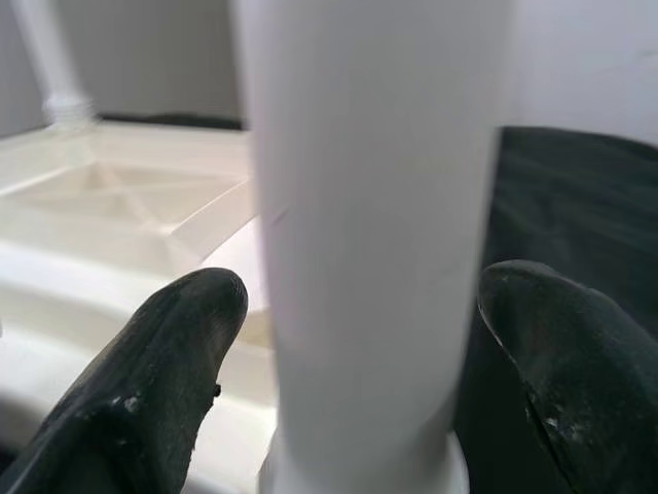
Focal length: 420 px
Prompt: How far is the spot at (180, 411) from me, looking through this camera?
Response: The depth is 6.8 centimetres.

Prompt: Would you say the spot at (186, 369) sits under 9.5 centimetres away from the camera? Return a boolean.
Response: true

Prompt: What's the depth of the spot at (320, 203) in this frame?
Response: I'd say 7.3 centimetres.

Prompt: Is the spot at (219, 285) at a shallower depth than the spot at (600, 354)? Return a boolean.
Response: false

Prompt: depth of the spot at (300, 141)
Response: 7.1 centimetres, roughly.

